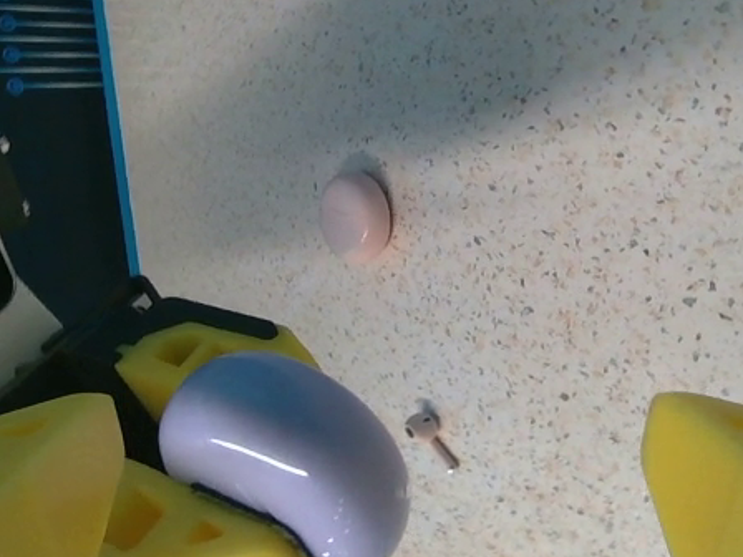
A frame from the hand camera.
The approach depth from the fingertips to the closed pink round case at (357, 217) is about 0.224 m.
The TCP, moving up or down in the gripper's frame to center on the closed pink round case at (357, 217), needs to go 0.091 m down.
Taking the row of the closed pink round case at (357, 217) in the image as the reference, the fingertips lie below it.
